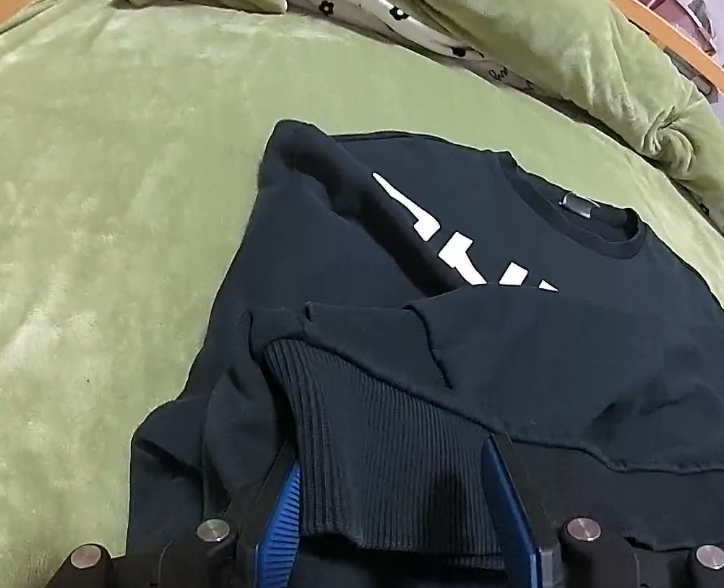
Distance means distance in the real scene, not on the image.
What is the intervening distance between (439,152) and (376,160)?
0.236 ft

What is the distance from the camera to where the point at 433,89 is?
48.9 cm

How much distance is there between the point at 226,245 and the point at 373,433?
0.157 metres

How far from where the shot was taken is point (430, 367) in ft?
0.610

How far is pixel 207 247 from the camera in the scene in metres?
0.242

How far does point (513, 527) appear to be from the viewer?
0.074 m

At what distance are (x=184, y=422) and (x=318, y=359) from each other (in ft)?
0.183

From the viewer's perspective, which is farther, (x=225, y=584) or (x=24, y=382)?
(x=24, y=382)

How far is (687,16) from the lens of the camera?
1.392 meters

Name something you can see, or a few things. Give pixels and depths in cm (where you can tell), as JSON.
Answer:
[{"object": "ribbed hem", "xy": [378, 430], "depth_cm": 13.5}, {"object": "black sweatshirt", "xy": [480, 235], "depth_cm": 30.3}, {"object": "green bed cover", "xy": [10, 264]}]

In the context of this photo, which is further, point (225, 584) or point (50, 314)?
point (50, 314)

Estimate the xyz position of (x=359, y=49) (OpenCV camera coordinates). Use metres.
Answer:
(-0.009, -0.316, 0.513)

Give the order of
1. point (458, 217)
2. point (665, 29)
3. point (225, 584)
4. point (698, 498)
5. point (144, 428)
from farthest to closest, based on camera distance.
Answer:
point (665, 29) → point (458, 217) → point (698, 498) → point (144, 428) → point (225, 584)

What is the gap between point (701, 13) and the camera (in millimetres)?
1379

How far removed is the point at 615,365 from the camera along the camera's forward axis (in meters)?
0.214

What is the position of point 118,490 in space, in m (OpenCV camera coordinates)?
(-0.099, 0.075, 0.146)

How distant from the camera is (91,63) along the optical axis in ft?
1.153

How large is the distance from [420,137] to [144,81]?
26.3 cm
